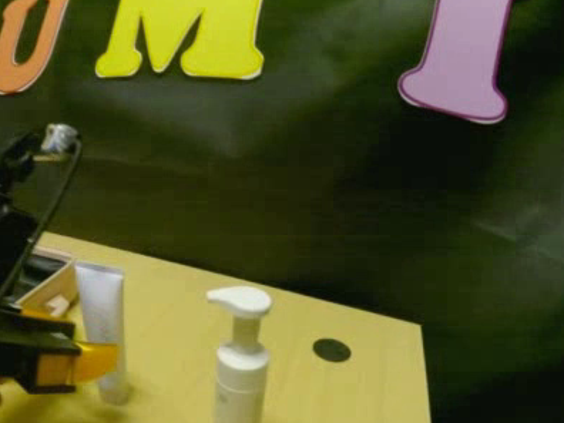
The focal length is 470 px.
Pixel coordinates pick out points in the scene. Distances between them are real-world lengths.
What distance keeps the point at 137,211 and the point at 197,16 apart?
399 millimetres

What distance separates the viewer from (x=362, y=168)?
28.27 inches

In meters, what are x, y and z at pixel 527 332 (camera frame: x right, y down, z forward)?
(0.425, 0.212, 0.706)

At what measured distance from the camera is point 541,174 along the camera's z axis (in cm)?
65.8

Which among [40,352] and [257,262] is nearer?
[40,352]

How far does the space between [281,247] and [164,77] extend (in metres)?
0.39

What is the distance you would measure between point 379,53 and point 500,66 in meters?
0.18

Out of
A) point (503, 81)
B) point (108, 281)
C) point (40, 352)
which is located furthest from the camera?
point (503, 81)

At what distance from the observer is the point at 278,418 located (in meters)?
0.46

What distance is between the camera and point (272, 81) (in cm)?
72.1

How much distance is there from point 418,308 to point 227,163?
41.5cm

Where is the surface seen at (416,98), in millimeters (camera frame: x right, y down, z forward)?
(191, -203, 675)

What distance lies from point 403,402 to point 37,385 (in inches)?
16.68

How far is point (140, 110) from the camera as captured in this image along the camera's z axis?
77.8 cm

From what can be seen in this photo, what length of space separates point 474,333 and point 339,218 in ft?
1.05

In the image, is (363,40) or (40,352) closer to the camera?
(40,352)

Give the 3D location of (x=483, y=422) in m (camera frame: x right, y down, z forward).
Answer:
(0.394, 0.440, 0.756)

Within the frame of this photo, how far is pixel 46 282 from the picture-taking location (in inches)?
21.98

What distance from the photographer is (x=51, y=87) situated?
2.650ft

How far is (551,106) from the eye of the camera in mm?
639

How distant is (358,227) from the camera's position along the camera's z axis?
74.0cm

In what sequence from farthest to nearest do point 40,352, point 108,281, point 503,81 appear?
1. point 503,81
2. point 108,281
3. point 40,352

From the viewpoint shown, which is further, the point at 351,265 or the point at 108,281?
the point at 351,265
